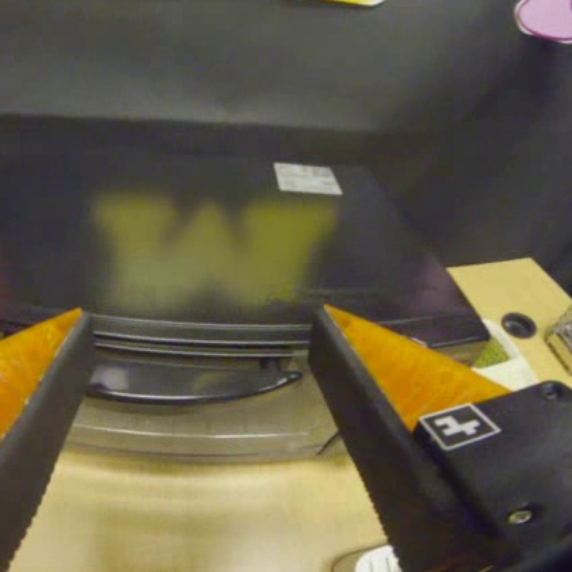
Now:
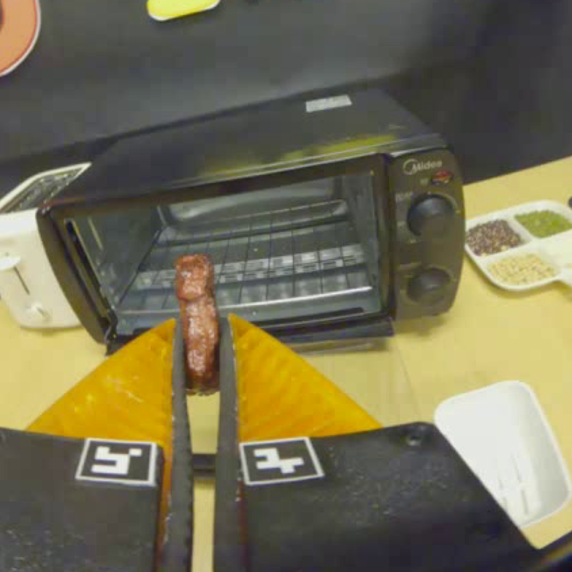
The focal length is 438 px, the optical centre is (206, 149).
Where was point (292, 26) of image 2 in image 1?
[267, 37]
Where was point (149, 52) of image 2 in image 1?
[76, 17]
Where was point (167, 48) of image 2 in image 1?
[100, 19]
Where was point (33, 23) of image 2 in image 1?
out of view
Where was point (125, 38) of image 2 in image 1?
out of view
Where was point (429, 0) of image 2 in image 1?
[435, 54]
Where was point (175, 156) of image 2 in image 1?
[66, 232]
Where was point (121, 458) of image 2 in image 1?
on the gripper
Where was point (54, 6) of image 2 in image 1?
out of view
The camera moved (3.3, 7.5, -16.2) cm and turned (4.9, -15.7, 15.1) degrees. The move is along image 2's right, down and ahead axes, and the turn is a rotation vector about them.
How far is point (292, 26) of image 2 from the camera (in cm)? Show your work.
Same point in image 1: (267, 37)
Lens distortion: too large to triangulate
Depth ≈ 62.9 cm
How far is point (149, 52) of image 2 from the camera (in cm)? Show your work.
Same point in image 1: (76, 17)
Lens distortion: too large to triangulate
Depth ≈ 65.7 cm
